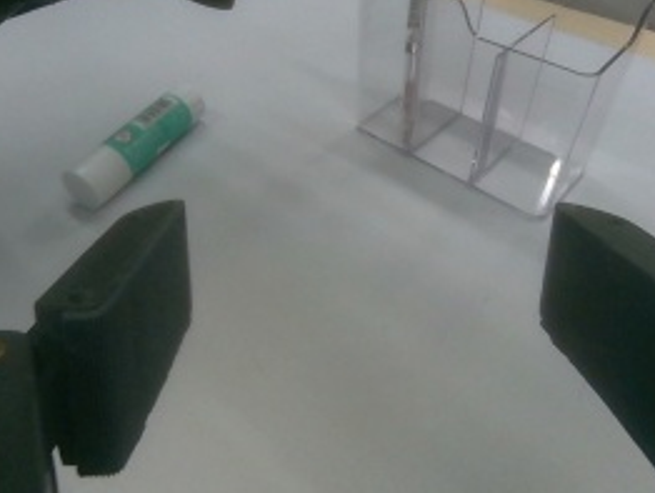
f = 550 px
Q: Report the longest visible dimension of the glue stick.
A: End to end, the glue stick spans about 0.093 meters.
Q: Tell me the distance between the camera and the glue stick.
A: Along the camera's viewing axis, the glue stick is 0.300 meters out.
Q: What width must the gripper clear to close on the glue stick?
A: From the image, the width of the glue stick is estimated at 0.026 meters.
